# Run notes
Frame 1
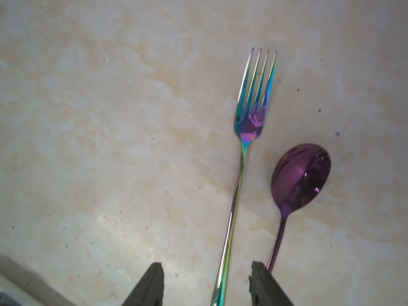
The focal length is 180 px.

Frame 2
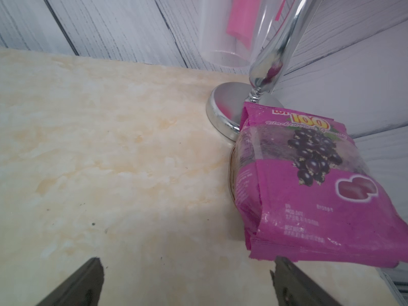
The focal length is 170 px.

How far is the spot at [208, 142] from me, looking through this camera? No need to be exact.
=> 245 millimetres
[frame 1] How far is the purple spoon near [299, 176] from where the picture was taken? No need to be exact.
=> 128 millimetres
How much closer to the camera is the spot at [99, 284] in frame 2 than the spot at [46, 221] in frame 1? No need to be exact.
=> 88 millimetres
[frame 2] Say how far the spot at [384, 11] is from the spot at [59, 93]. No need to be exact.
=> 484 millimetres
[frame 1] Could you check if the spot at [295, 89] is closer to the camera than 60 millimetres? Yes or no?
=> no
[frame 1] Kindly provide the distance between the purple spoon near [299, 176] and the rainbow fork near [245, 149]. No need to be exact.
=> 44 millimetres
